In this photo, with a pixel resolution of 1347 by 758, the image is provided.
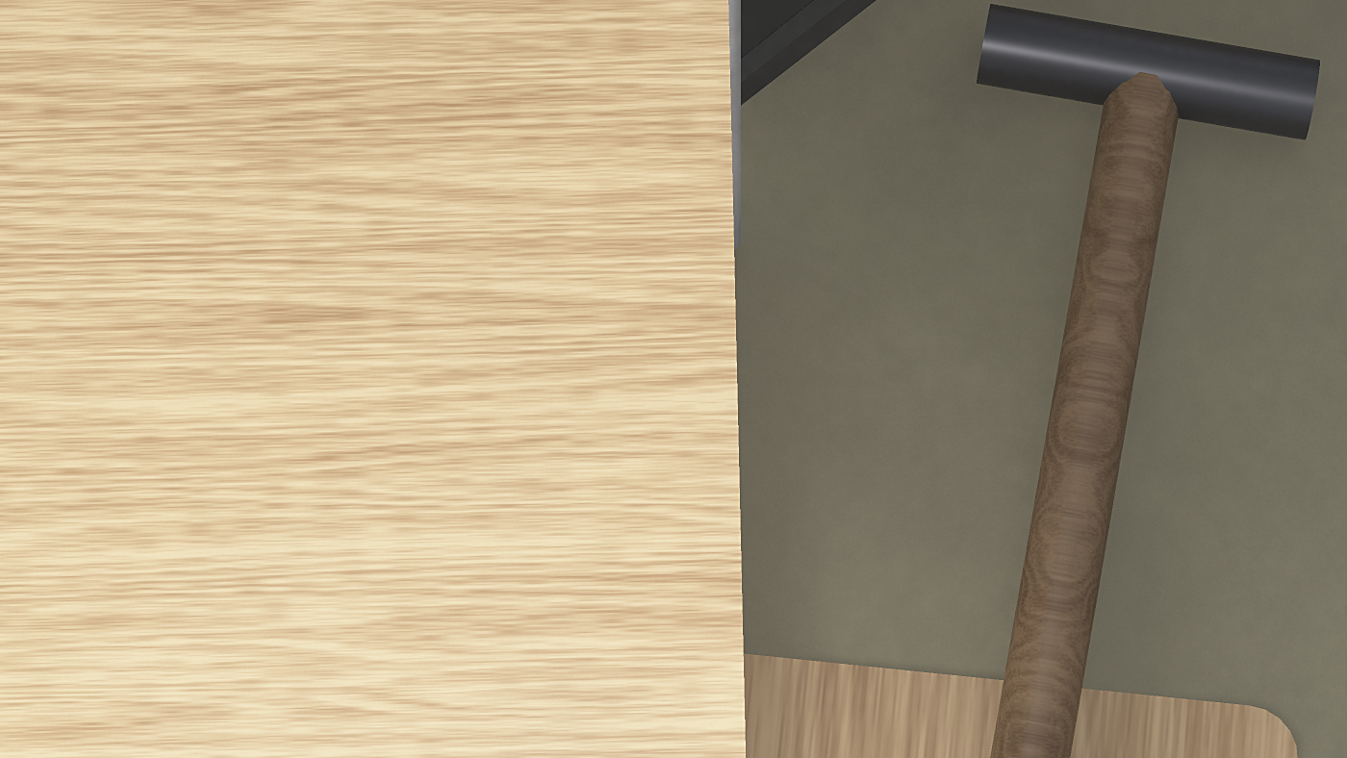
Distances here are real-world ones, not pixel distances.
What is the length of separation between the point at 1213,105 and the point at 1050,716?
0.214 meters

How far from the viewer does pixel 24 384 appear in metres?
1.231

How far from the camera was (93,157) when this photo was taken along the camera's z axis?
1.248 metres

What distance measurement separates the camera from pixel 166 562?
47.93 inches

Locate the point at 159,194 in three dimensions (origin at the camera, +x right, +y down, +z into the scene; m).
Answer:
(-0.133, -0.048, 1.245)

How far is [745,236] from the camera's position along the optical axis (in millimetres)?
1592

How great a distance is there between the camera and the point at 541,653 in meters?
1.209

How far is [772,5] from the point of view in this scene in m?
1.539

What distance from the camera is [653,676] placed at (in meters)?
1.207

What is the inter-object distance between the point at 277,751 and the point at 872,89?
1.558ft

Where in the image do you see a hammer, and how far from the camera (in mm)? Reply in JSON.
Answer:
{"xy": [1106, 309], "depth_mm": 1555}

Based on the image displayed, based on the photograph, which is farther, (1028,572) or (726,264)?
(1028,572)

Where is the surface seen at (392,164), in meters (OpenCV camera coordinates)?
(-0.073, -0.055, 1.247)

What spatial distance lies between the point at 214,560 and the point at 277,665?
0.032 metres

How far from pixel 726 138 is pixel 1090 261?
0.339m

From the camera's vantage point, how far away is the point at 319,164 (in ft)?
4.091

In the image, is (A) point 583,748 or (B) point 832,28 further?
(B) point 832,28
